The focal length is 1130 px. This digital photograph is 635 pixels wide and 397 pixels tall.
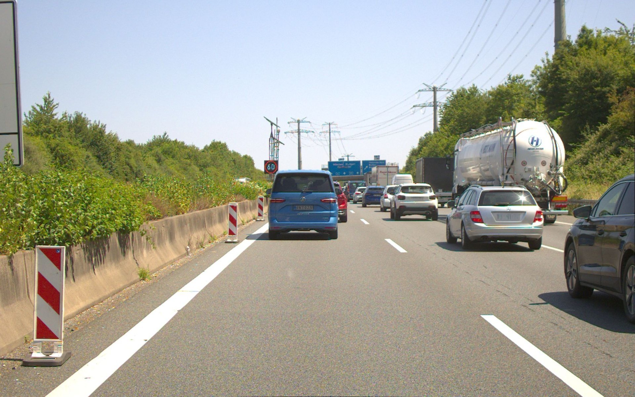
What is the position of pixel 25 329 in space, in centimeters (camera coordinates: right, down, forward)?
(-249, 115, 973)

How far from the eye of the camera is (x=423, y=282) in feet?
56.8

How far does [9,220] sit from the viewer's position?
10.4 metres

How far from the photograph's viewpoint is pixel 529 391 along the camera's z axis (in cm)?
833

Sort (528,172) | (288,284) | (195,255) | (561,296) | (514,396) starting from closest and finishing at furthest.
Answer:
(514,396), (561,296), (288,284), (195,255), (528,172)

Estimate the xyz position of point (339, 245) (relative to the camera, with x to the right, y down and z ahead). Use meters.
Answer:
(0.57, 1.23, 27.16)

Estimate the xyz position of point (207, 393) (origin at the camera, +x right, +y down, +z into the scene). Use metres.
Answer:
(-0.79, 1.44, 8.28)

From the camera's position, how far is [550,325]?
12.1 meters

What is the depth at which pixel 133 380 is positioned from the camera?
28.3 ft

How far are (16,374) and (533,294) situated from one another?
8347mm

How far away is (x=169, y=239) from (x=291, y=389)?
500 inches

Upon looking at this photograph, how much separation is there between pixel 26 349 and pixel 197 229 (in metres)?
15.2

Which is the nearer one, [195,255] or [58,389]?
[58,389]

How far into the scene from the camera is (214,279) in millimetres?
17616

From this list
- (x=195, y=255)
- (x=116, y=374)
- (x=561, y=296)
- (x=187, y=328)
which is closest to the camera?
(x=116, y=374)

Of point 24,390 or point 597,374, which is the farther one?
point 597,374

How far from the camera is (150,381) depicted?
28.5 feet

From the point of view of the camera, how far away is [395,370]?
9307mm

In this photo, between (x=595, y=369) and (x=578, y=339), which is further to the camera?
(x=578, y=339)

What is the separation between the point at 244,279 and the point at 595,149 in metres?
59.4

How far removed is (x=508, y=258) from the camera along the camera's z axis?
22.6 meters

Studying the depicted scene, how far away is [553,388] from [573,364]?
1.16 meters

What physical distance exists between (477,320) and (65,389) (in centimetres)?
541
